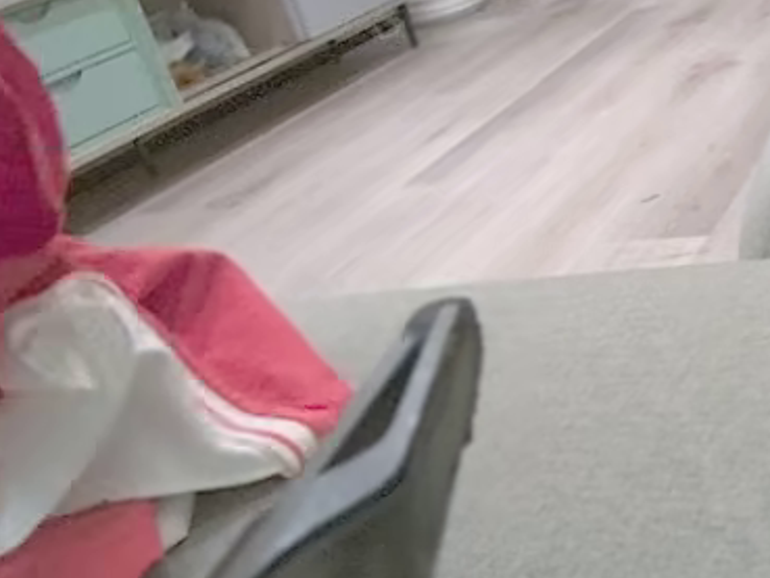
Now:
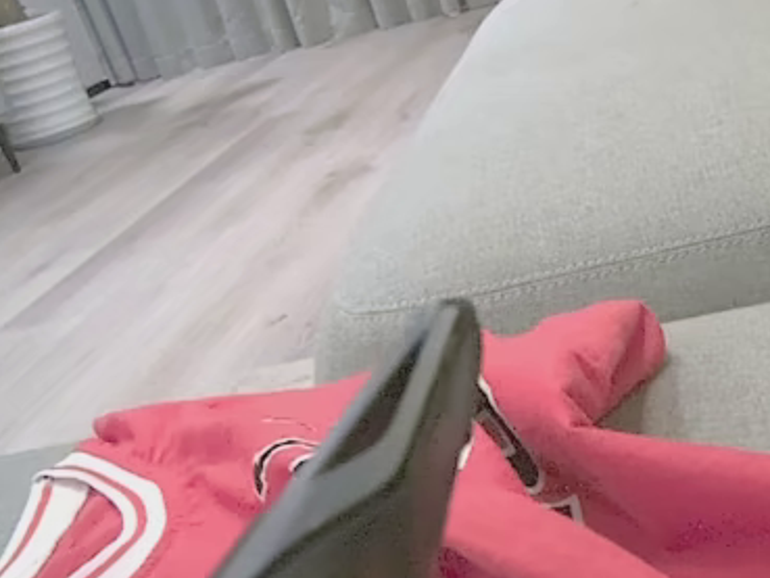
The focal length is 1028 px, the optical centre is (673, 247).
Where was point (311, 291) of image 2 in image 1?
[680, 175]
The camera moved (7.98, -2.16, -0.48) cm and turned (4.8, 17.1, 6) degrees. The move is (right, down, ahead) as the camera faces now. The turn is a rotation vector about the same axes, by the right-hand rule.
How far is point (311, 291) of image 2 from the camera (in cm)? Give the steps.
Match in image 1: (680, 175)
Lens distortion: small
With the camera's turn undone = (680, 175) rotated by (-4.8, -17.1, -6) degrees = (362, 277)
Shift in x = 362 - 311 = 51 px
Pixels from centre = 362 - 673 = -311 px
Depth = (focal length * move right - pixels from centre * move ahead) / shift = (1028 * 7.98 - (-311) * (-0.48)) / 51 = (8203.44 - 149.28) / 51 = 8054.16 / 51 = 157.9 cm
